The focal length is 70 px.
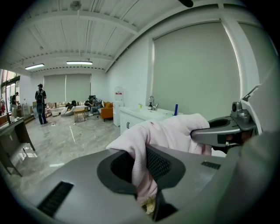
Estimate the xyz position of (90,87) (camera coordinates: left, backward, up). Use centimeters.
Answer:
(339.9, -380.3, 169.3)

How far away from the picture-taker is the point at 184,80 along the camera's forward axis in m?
0.902

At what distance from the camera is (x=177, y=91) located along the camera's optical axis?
3.379 ft

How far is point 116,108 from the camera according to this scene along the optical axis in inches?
82.51

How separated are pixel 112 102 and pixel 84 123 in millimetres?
1728

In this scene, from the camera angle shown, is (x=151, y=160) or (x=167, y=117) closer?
(x=151, y=160)

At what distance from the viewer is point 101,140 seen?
138.9 centimetres

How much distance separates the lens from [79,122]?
6.975ft

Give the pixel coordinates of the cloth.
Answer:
[175,131]

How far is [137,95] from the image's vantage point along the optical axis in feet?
5.366

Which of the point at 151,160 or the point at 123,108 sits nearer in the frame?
the point at 151,160

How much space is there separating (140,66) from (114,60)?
213.1 centimetres

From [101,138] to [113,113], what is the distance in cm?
101.4

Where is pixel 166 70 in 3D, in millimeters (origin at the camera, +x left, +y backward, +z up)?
(-524, -1120, 814)

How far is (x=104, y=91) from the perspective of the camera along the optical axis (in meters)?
4.338

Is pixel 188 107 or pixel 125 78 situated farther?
pixel 125 78

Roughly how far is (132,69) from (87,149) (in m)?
2.268

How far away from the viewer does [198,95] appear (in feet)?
2.549
